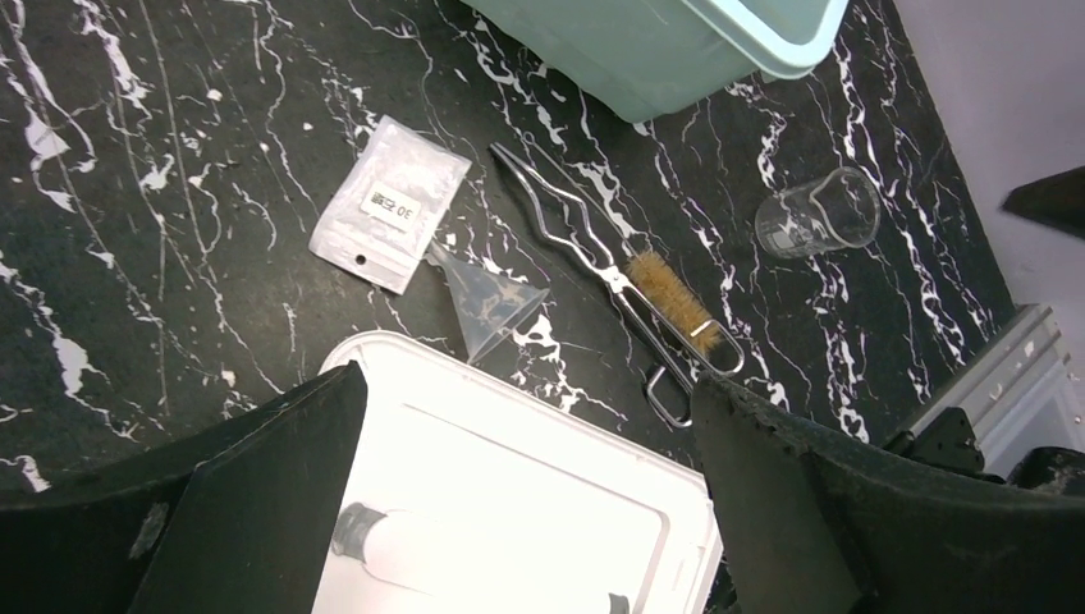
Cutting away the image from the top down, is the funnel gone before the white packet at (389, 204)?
No.

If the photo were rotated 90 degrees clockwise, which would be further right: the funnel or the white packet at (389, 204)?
The white packet.

